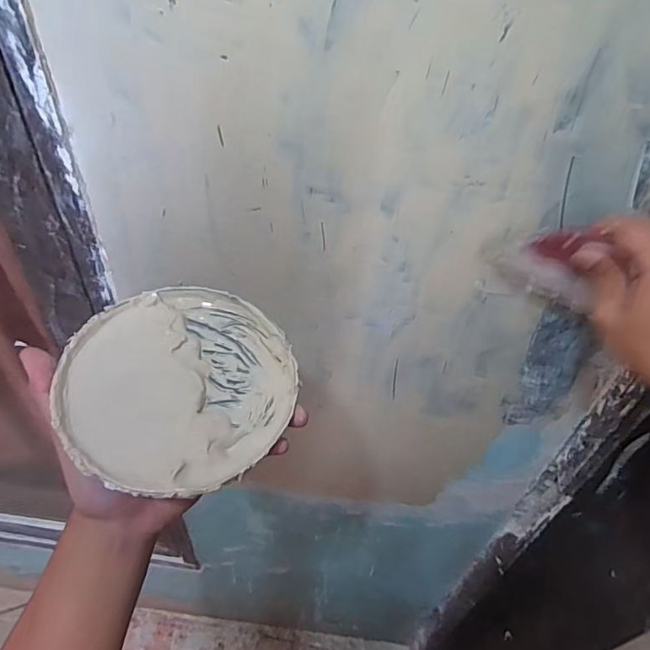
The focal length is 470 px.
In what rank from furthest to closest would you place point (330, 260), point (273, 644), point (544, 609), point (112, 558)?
point (273, 644) → point (544, 609) → point (330, 260) → point (112, 558)

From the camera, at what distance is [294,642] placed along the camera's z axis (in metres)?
1.31

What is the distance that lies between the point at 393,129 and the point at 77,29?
250 millimetres

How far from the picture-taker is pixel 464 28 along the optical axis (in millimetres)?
323

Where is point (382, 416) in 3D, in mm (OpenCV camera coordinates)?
(76, 121, 629)

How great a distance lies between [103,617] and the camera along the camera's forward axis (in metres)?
0.31

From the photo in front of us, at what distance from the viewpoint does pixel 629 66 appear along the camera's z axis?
326 millimetres

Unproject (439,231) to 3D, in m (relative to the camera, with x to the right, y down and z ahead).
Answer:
(0.106, -0.087, 0.435)

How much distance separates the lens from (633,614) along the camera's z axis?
605mm

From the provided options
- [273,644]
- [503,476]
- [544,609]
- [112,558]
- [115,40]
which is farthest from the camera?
[273,644]

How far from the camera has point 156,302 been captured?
0.35m

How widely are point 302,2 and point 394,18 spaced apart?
0.215ft

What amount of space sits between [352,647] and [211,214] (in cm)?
131.0

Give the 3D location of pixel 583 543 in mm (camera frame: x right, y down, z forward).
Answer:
(374, 315, 693)

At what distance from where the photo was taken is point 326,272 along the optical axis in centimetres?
48.3

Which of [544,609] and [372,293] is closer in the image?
[372,293]

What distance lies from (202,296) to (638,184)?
36.1cm

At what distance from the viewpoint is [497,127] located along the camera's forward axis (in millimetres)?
366

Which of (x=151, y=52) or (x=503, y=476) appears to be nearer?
(x=151, y=52)

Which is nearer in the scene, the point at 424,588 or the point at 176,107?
the point at 176,107

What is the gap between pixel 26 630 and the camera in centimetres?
30.5

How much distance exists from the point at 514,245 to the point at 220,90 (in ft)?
0.89

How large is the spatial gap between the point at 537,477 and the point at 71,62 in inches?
29.36
